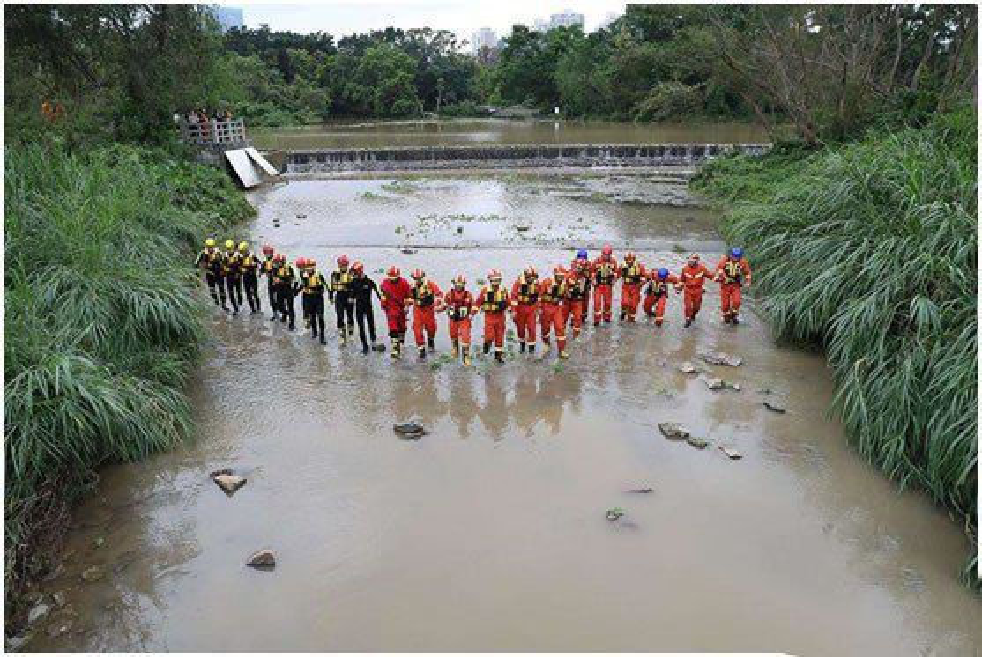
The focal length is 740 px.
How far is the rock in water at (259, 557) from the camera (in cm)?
610.5
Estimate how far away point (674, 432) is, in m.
8.148
